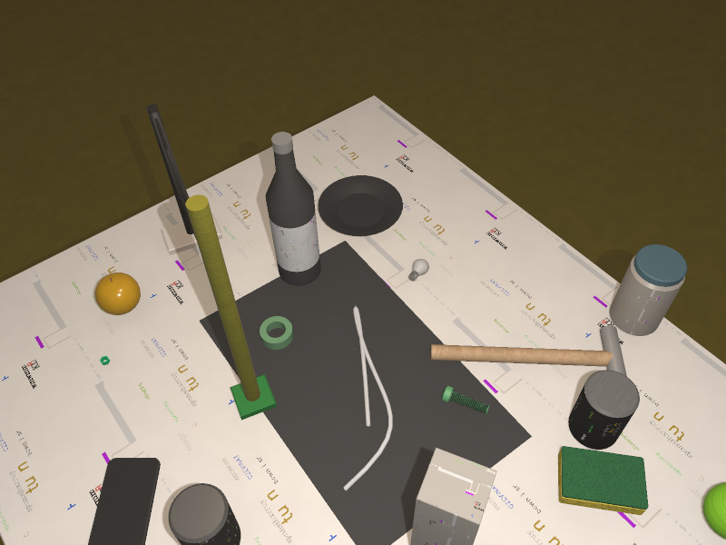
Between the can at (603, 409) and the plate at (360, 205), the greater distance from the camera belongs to the plate.
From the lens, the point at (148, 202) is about 2.65 m away.
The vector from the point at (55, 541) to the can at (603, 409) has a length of 0.77 m.
